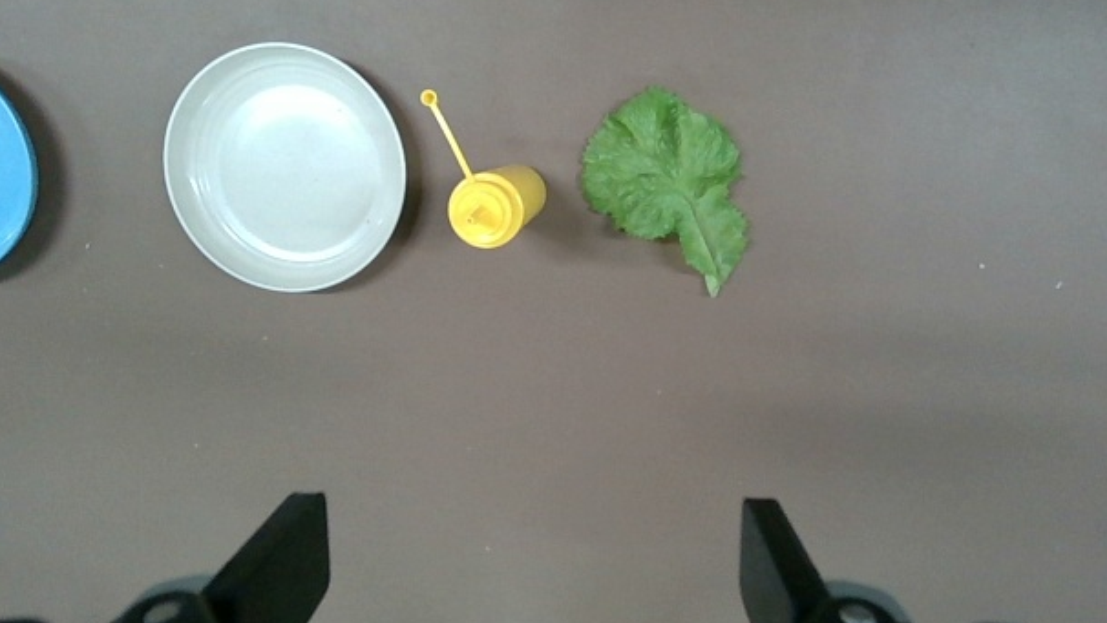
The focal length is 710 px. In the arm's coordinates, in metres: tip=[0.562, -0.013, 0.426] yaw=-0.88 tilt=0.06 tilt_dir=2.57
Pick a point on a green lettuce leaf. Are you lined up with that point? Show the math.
Green lettuce leaf: at (662, 163)
Where the gripper would land: (597, 260)
Error right in the image ≈ 0.051 m
Error up in the image ≈ 0.079 m
Image right, in the arm's axes = (cos(yaw), sin(yaw)) = (cos(-0.88), sin(-0.88)) = (0.637, -0.771)
Image up, in the arm's axes = (-sin(yaw), cos(yaw)) = (0.771, 0.637)
Move = error right · image right + error up · image up = 0.051 · (0.637, -0.771) + 0.079 · (0.771, 0.637) = (0.093, 0.011) m
Goal = tip + move = (0.562, -0.013) + (0.093, 0.011) = (0.655, -0.002) m
Distance to move = √(0.093² + 0.011²) = 0.094 m
Lined up (within 0.02 m)? 0.094 ≥ 0.02, so no
